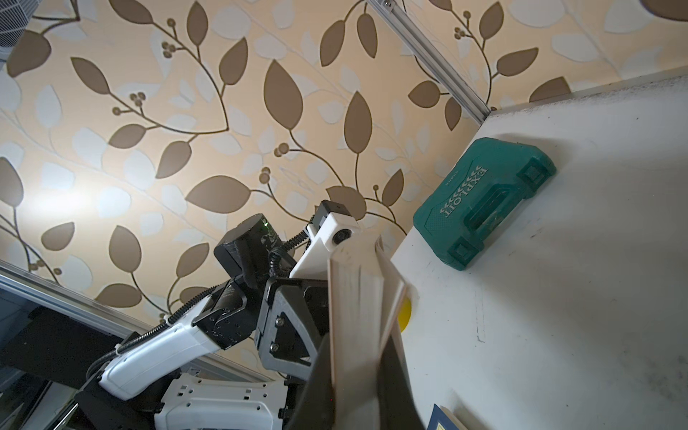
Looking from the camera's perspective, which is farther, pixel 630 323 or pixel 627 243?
pixel 627 243

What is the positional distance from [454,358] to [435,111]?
23.86 inches

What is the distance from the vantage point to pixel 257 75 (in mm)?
607

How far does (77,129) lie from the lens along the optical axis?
0.56 metres

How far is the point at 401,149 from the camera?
0.72m

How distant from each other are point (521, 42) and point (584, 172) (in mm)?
288

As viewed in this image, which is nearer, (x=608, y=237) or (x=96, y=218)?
(x=608, y=237)

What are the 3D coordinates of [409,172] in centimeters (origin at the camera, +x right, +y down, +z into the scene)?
(18.4, -11.1, 74.2)

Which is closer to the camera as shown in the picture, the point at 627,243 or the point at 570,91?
the point at 627,243

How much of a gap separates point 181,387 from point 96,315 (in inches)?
17.25

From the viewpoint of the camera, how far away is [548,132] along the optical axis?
1.527 feet

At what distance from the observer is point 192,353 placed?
1.098 feet

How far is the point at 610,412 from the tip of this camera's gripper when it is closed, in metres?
0.31

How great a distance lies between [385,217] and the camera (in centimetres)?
75.7

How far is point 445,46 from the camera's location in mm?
626

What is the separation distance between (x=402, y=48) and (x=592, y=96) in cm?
43.8

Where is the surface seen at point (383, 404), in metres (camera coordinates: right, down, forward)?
(0.009, 0.049, 0.065)

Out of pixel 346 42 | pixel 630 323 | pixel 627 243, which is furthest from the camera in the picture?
pixel 346 42

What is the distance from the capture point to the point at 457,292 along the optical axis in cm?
44.5

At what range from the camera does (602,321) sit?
0.27 meters

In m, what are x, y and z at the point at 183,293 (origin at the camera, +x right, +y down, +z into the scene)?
(-0.472, 0.219, 0.680)

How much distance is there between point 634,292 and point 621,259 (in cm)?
3.8

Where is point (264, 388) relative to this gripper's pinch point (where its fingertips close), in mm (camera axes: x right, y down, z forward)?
(-155, 249, 339)

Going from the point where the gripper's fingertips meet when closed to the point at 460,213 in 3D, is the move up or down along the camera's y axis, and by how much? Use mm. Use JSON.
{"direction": "up", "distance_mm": 46}

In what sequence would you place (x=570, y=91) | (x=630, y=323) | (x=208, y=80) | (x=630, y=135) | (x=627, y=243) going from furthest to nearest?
(x=208, y=80)
(x=570, y=91)
(x=630, y=135)
(x=627, y=243)
(x=630, y=323)

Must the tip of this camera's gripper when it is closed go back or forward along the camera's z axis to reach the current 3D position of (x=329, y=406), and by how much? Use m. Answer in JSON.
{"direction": "back", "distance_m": 0.031}

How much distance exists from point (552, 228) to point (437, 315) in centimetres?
23.1
